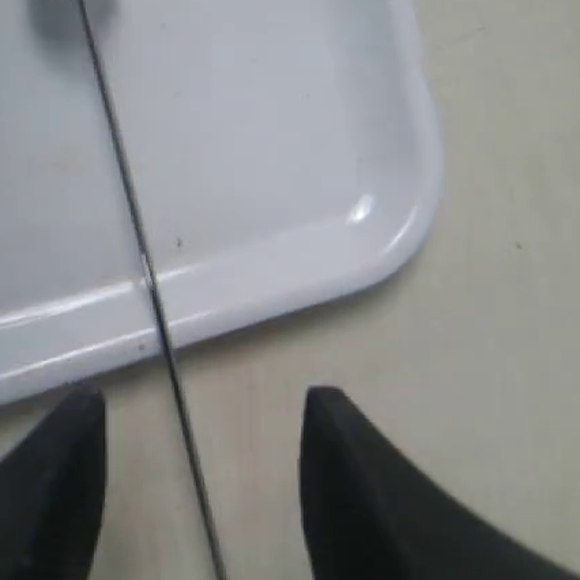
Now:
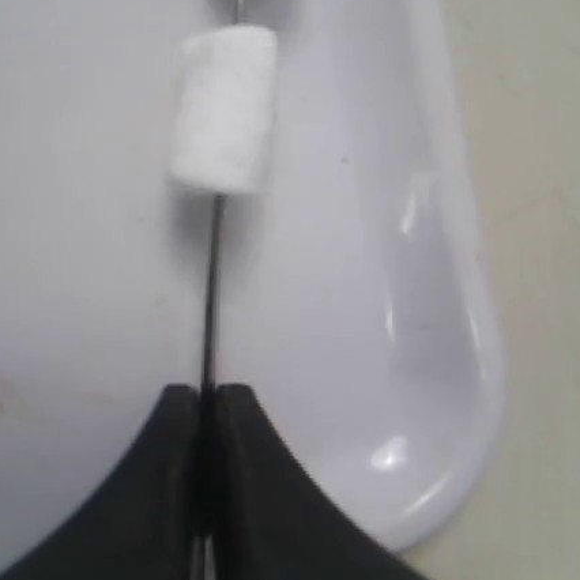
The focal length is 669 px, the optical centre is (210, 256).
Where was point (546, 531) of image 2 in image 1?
[423, 304]
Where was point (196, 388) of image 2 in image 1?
on the gripper
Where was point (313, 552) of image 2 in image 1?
on the gripper
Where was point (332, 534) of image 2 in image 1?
on the gripper
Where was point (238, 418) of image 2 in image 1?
on the gripper
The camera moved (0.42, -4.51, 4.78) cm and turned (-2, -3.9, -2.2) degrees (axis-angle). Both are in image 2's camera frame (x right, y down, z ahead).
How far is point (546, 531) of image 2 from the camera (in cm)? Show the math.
Same point in image 1: (423, 304)
Lens distortion: small
Without the rotation = (423, 304) rotated by (2, 3.9, 2.2) degrees = (472, 291)
Shift in y = 291 - 531 = -240 px
Pixels from centre = 291 - 256 = 35 px
Depth = (focal length × move down - pixels from centre × move ahead) / shift = (669 × (-4.51) - 35 × 4.78) / (-240) = (-3017.19 - 167.3) / (-240) = -3184.49 / (-240) = 13.3 cm
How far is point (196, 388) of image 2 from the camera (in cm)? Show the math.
Same point in image 1: it moves with the camera, so can't triangulate
Depth by eye ≈ 11.5 cm
